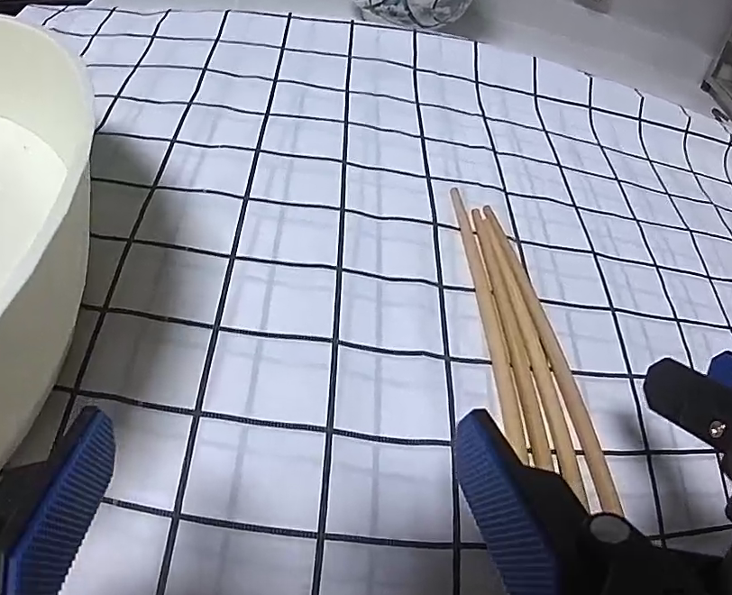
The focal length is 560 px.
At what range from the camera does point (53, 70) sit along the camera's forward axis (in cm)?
19.1

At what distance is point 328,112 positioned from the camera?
319mm

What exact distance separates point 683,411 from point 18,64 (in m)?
0.304

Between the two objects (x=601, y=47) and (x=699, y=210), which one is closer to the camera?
(x=699, y=210)

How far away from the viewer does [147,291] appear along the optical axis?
214mm

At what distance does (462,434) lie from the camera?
0.118 meters

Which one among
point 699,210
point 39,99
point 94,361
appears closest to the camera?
point 94,361

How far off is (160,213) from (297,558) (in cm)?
16.6

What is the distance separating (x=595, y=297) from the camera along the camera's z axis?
0.266 m

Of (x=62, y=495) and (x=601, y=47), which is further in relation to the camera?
(x=601, y=47)

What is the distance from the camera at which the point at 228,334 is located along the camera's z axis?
0.210 m

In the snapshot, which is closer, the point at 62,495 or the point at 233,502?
the point at 62,495

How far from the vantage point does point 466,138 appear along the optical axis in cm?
33.2

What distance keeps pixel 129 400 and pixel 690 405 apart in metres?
0.190

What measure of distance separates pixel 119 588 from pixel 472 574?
0.375 feet

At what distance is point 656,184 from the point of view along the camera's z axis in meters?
0.354

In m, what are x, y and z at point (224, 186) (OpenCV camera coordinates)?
(-0.069, -0.055, 0.262)

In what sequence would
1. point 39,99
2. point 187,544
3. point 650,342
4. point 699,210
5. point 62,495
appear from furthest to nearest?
point 699,210 → point 650,342 → point 39,99 → point 187,544 → point 62,495

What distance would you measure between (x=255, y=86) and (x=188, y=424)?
0.228 metres

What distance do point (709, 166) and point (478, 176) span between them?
24.2 cm

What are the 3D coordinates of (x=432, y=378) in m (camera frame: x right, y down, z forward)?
(0.027, 0.032, 0.216)

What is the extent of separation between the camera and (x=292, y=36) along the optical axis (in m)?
0.360

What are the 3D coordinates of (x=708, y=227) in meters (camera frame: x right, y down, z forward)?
(0.244, -0.045, 0.334)
